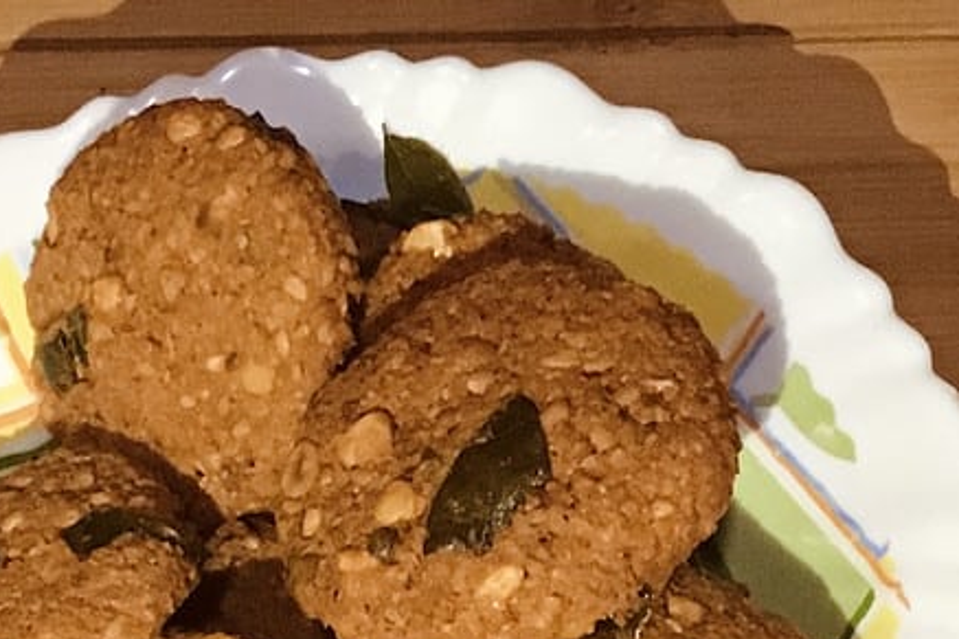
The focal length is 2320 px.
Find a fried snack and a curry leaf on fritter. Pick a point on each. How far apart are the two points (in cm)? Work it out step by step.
Fried snack: pixel (505, 460), depth ≈ 30.2 cm
Curry leaf on fritter: pixel (490, 479), depth ≈ 30.1 cm
Gap in the image plane ≈ 0.3 cm
Depth gap = 30.2 - 30.1 = 0.1 cm
Straight-line distance = sqrt(gap in the image plane^2 + depth gap^2) = sqrt(0.3^2 + 0.1^2) = 0.3 cm
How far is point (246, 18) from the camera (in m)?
0.40
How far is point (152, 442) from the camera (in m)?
0.34
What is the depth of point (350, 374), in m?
0.32
